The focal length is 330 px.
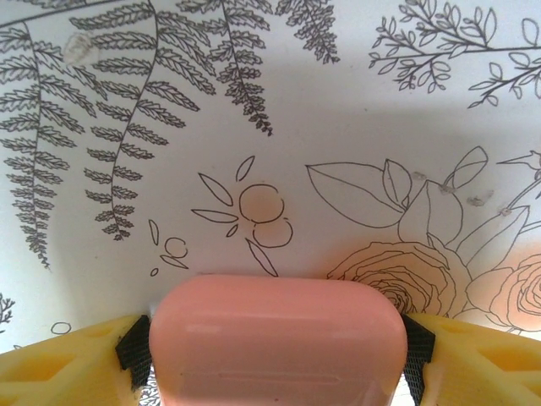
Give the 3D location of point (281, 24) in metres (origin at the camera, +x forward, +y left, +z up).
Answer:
(0.063, -0.002, 0.034)

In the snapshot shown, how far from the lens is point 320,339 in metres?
0.071

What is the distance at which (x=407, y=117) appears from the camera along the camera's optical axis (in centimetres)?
6.9

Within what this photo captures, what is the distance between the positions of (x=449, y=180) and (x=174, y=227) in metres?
0.065

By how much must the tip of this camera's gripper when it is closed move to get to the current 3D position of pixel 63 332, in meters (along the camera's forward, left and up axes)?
(0.001, 0.061, -0.002)

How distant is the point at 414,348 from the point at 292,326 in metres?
0.038

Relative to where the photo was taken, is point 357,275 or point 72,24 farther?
point 357,275

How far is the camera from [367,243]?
0.081 metres

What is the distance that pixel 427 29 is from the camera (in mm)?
63

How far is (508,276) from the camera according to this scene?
0.084 metres

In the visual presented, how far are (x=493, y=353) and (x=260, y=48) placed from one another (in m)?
0.081

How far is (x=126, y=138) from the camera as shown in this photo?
0.072 meters

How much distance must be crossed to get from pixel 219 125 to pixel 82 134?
3.0 centimetres

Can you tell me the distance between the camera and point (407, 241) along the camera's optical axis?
0.265ft

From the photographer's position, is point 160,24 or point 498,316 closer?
point 160,24

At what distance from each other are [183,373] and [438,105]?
8.0cm

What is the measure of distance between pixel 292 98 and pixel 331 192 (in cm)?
2.3

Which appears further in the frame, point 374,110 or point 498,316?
point 498,316

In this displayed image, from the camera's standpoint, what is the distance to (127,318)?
0.086 m

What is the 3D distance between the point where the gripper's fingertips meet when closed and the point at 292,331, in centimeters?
2.4

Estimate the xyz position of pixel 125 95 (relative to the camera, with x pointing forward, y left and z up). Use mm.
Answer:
(68, 31, 22)

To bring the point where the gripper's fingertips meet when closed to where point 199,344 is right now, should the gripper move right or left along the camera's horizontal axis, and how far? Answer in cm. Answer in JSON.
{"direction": "left", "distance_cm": 1.7}

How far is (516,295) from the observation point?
0.087 metres

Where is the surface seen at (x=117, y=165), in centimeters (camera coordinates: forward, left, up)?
(7.4, 3.5, 0.8)
